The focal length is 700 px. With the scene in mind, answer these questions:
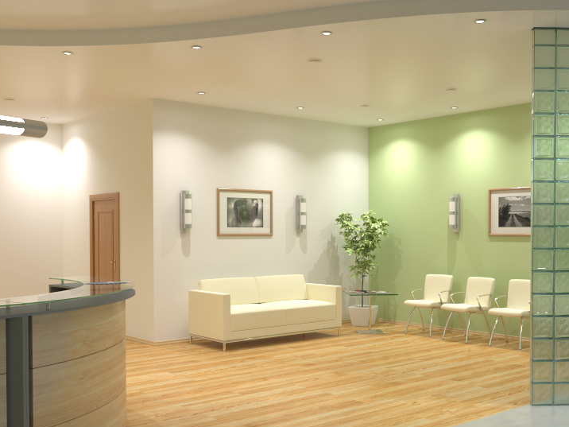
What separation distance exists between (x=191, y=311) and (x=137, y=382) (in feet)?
8.15

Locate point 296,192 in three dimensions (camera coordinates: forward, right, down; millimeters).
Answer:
(11227, 187, -338)

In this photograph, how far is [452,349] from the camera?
9.07m

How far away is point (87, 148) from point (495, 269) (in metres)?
6.58

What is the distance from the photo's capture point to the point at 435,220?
11.0 metres

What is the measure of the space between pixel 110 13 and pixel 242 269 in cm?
494

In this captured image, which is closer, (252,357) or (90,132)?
(252,357)

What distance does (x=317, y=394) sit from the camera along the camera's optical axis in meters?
6.64

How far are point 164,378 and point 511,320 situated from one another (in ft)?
16.8

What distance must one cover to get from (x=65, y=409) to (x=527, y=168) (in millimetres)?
7314

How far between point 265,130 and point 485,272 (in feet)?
12.9

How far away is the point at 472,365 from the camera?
7977 millimetres

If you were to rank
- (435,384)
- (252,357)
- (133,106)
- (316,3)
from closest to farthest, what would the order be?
1. (316,3)
2. (435,384)
3. (252,357)
4. (133,106)

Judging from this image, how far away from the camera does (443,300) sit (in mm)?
10559

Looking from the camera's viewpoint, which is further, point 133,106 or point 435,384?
point 133,106

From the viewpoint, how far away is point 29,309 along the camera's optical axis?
4.44 m

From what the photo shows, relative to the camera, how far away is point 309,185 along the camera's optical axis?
449 inches

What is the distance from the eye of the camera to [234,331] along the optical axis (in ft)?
30.2

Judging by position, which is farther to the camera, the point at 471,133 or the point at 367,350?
the point at 471,133

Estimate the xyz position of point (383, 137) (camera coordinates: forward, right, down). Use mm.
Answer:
(11969, 1684, -1295)

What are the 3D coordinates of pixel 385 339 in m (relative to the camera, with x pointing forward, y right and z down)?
(10.00, 1.45, 1.81)

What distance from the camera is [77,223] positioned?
462 inches

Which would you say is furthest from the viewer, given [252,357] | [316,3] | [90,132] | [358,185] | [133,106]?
[358,185]
